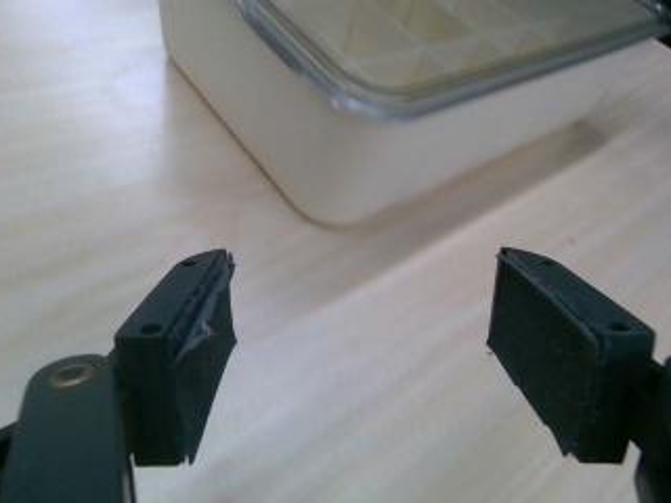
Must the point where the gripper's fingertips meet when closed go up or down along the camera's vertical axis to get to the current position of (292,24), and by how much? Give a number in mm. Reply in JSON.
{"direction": "up", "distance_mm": 98}

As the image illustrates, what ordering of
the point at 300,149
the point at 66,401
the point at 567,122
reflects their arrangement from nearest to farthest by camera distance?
the point at 66,401
the point at 300,149
the point at 567,122

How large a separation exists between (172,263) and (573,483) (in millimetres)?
192

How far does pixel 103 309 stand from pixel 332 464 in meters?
0.109

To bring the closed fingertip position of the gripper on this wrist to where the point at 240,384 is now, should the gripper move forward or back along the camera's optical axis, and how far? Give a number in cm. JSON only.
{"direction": "forward", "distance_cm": 6.4}

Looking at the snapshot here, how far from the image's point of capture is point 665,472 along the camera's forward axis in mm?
62

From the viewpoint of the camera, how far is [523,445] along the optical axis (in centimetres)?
19.2

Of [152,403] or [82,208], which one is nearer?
[152,403]

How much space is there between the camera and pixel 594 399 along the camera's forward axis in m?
0.071

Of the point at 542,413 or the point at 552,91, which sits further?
the point at 552,91

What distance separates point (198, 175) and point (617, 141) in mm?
327

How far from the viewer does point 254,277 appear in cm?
20.7

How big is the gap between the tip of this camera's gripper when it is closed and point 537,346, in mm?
44

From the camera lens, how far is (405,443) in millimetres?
180

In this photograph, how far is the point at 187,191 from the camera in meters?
0.226

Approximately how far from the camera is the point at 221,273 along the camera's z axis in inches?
3.76

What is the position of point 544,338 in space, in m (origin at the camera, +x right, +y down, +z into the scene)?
(0.038, 0.016, 0.084)

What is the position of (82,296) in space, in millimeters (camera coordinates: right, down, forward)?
(-103, 18, 182)

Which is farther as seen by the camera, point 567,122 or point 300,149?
point 567,122

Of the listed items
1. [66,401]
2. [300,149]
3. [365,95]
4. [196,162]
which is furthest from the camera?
[196,162]

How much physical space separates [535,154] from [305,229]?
191mm

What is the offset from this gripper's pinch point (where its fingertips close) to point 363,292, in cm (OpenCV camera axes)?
(0.8, 1.2, 10.4)

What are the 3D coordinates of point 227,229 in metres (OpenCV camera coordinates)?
(-0.053, -0.011, 0.220)

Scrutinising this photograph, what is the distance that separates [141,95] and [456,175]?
189 millimetres

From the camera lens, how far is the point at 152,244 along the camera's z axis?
20.4cm

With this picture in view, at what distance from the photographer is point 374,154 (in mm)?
188

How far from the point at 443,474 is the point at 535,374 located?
110 mm
